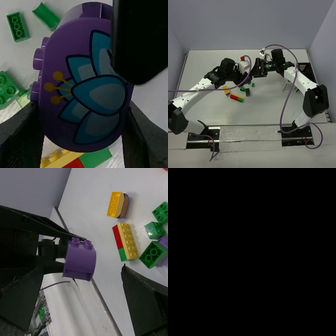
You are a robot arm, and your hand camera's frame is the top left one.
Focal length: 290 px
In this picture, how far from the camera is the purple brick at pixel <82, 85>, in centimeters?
about 12.2cm

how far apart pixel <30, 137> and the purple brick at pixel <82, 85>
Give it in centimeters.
about 3.0cm

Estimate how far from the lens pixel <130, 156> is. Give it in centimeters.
about 11.0cm

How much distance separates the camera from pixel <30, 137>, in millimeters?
about 114mm

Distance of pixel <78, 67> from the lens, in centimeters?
about 11.9cm

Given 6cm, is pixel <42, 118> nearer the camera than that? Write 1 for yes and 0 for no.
0

